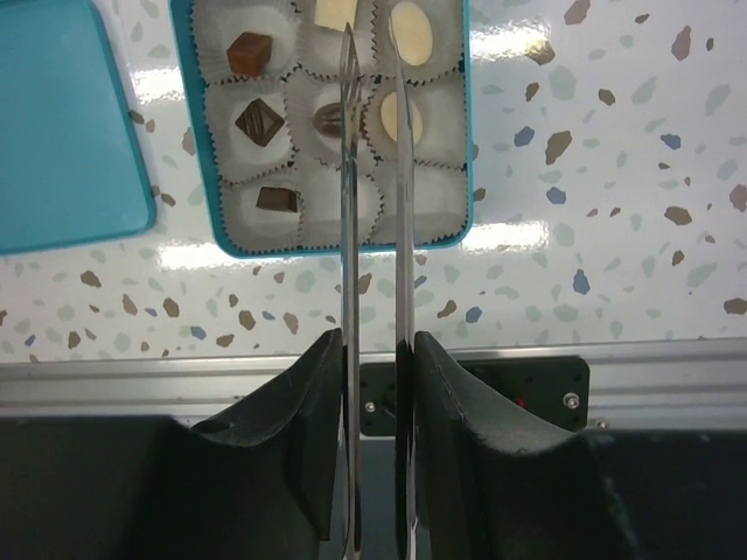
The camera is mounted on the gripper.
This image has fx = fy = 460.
Query: lateral offset of the shallow teal rectangular box at x=195, y=86 from the gripper fingers in centimetres? A rough figure will do. Say it as you would aloud.
Result: Left by thirteen centimetres.
Query: lateral offset of the chocolate at x=260, y=123 from the gripper fingers in centimetres? A rough figure will do. Say it as you would aloud.
Result: Left by nine centimetres.
Query: In the approach direction, what's the distance between the fingertips and the chocolate at x=260, y=123 in centimetres? A rough figure will do. Say it as you would aloud.
Result: Twenty-three centimetres.
Query: Would the gripper still be short of the shallow teal rectangular box at x=195, y=86 after advancing 40 centimetres in the direction it points? Yes or no?
Result: No.
